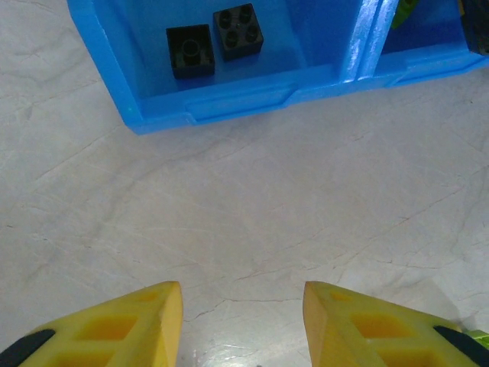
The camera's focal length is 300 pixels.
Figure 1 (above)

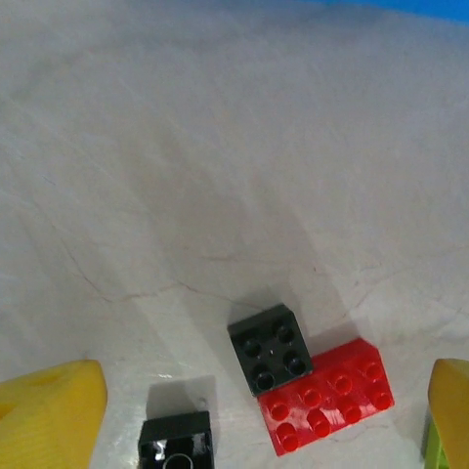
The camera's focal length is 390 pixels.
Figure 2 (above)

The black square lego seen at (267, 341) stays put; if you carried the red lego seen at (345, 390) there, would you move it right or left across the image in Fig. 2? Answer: Left.
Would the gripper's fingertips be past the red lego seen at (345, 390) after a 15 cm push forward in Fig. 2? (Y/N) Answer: Y.
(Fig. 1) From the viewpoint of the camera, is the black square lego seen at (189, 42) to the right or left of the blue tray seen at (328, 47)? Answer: Left.
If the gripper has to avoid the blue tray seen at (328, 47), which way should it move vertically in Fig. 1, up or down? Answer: Down.
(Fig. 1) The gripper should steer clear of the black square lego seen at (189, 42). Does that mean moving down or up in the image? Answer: Down.
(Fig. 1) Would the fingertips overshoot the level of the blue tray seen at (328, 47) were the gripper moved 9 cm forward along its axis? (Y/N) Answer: N.
